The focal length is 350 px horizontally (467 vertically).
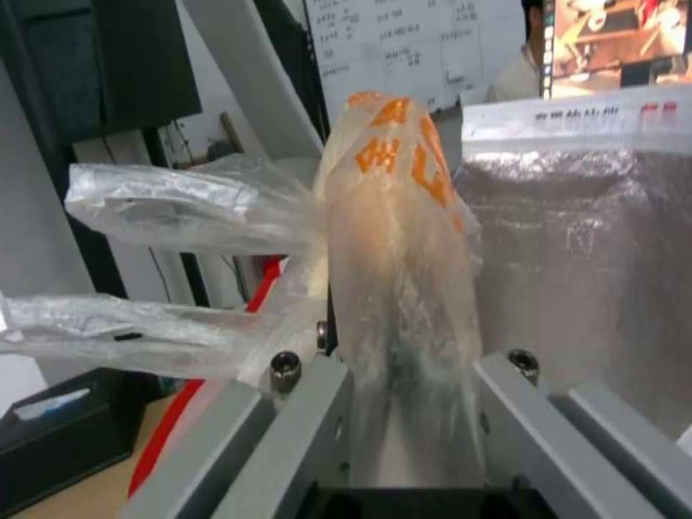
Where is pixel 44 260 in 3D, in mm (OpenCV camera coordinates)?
(-648, -2, 751)

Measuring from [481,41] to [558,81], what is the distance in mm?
1866

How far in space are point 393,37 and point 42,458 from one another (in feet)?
8.702

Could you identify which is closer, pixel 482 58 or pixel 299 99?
pixel 299 99

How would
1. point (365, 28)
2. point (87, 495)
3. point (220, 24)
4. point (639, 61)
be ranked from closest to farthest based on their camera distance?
point (87, 495) → point (639, 61) → point (220, 24) → point (365, 28)

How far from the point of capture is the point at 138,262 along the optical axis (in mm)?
1116

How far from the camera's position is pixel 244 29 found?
140.1 cm

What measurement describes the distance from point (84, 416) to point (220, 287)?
4.356 ft

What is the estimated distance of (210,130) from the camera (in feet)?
8.866

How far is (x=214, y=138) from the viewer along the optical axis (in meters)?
2.716

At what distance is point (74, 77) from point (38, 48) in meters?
0.078

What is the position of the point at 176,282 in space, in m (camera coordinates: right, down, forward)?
(-0.670, 0.064, 1.394)

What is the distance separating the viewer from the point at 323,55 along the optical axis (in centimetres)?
256.0

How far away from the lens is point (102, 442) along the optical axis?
59.9cm

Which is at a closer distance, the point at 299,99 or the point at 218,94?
the point at 299,99

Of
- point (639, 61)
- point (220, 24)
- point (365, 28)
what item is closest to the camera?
point (639, 61)

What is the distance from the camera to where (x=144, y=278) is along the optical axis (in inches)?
45.07

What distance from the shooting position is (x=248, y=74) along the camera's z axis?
1.580m

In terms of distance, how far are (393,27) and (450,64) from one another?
50.4 centimetres

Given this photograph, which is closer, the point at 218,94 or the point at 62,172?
the point at 62,172

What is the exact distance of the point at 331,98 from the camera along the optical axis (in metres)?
2.641

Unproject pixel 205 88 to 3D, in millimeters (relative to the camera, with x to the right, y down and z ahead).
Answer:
(-1050, -975, 2627)

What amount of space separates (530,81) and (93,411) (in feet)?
6.212
